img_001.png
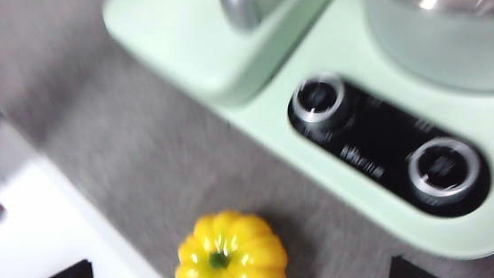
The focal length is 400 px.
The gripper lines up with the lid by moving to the left.
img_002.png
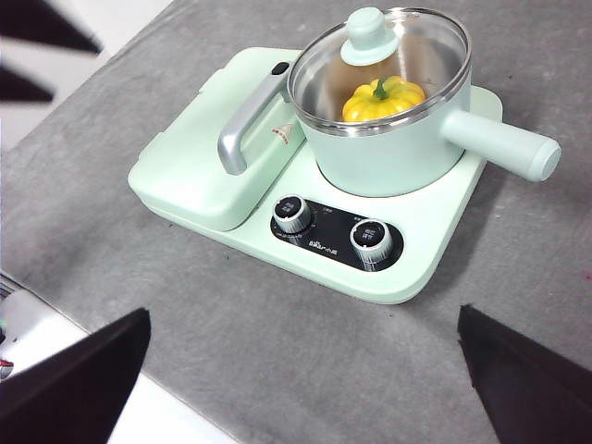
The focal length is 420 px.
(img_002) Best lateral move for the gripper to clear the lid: left.
